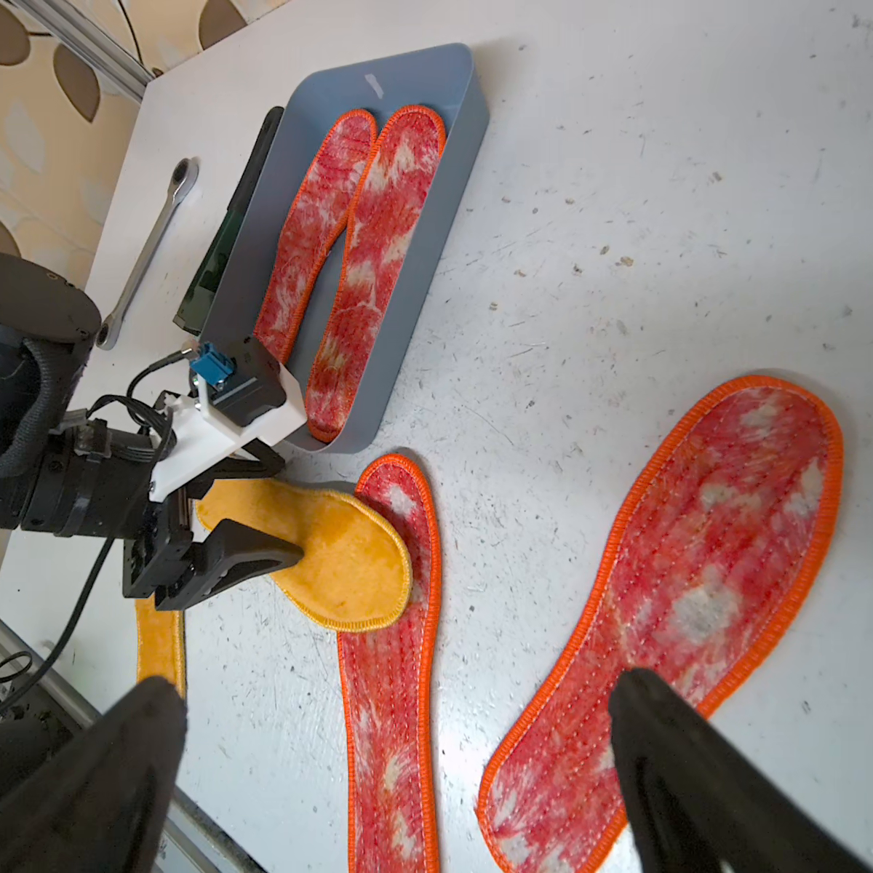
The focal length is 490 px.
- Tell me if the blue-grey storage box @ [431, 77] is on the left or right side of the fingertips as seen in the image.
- Right
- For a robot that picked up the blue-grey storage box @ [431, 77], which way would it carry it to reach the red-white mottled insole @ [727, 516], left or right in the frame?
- Right
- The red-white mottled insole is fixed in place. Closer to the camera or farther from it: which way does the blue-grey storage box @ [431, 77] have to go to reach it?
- Closer
